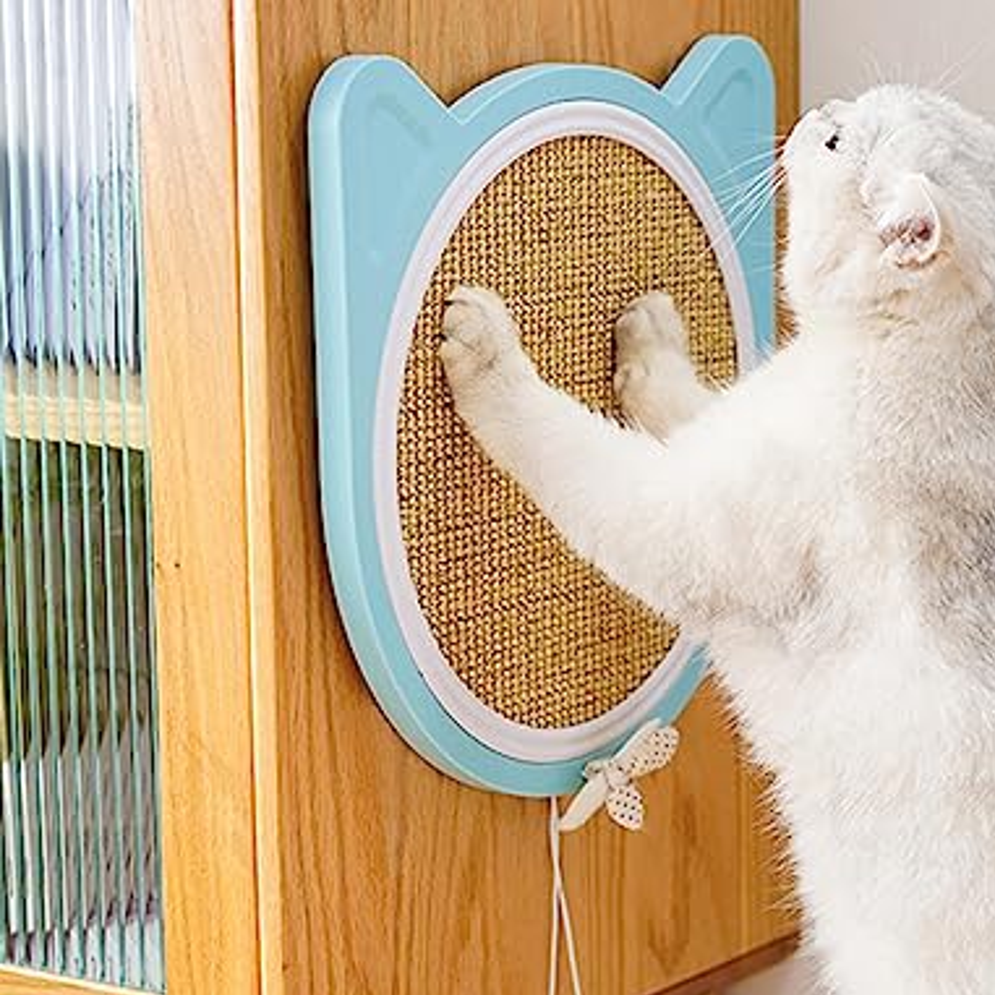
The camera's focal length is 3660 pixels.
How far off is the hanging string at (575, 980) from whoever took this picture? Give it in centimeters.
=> I'd say 158.6 centimeters.
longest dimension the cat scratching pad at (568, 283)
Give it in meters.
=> close to 0.291 meters
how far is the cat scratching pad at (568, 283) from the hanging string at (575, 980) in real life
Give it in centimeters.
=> Around 30.2 centimeters, point to point.
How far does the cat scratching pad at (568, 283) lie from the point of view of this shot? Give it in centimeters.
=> That's 152.7 centimeters.
